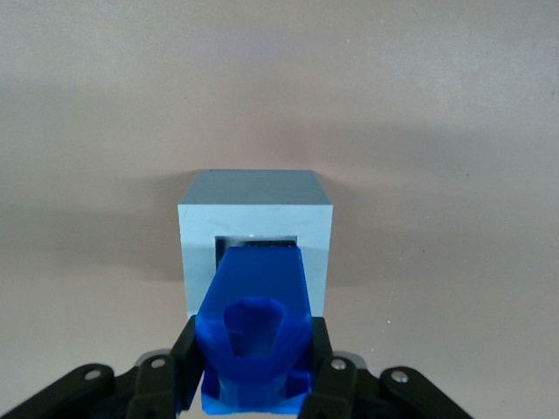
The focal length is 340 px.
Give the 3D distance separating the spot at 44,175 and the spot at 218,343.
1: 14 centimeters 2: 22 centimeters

2: 22 centimeters

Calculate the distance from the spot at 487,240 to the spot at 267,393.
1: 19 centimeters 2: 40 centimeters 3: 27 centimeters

3: 27 centimeters

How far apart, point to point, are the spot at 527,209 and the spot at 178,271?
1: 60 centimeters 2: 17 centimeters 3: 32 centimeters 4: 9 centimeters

3: 32 centimeters

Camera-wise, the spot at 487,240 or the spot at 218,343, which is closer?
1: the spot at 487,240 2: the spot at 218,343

2: the spot at 218,343

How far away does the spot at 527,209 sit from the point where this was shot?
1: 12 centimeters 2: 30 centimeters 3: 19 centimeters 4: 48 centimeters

2: 30 centimeters

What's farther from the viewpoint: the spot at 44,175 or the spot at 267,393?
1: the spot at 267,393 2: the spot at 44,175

2: the spot at 44,175

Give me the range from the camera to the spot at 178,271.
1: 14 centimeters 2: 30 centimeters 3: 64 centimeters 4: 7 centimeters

2: 30 centimeters

